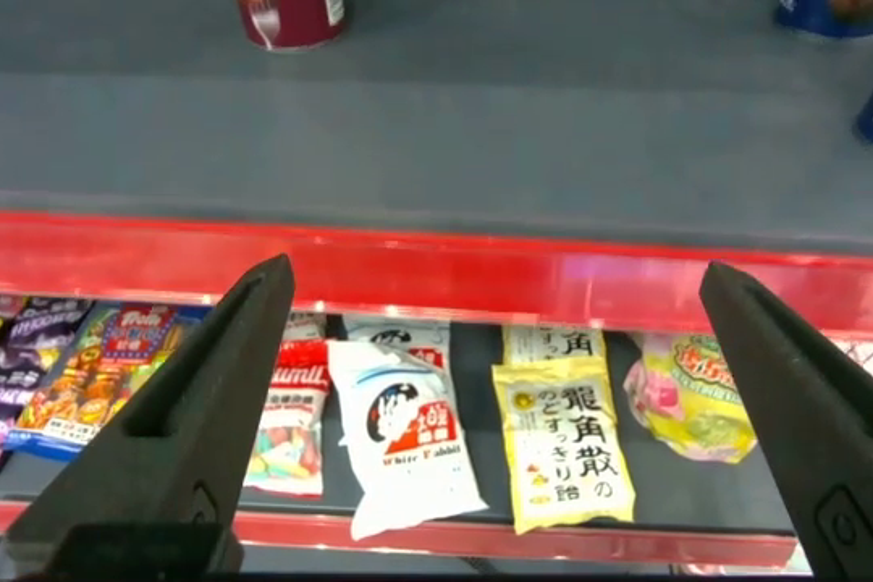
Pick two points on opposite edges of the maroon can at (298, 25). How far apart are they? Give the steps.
Real span ~ 5.3 cm
Opposite edges: (244, 25), (341, 25)
Span in pixels = 341 - 244 = 97 px
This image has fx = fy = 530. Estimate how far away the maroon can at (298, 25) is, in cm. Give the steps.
Depth = focal length * real span / span in pixels = 530 * 5.3 / 97 = 29.0 cm
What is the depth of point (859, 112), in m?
0.253
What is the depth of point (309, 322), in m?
0.597
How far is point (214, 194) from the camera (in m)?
0.215
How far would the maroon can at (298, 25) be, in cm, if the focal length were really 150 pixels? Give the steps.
Depth = focal length * real span / span in pixels = 150 * 5.3 / 97 = 8.2 cm
